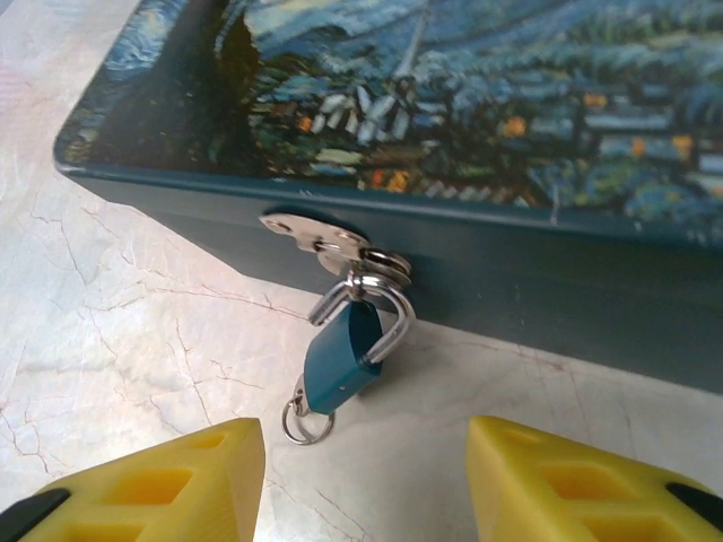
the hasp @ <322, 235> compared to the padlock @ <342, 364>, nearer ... the hasp
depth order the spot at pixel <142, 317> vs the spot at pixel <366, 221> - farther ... the spot at pixel <142, 317>
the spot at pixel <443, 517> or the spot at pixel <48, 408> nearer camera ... the spot at pixel <443, 517>
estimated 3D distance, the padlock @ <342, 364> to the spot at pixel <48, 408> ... 15.8 cm
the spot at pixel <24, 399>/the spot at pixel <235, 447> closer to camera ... the spot at pixel <235, 447>
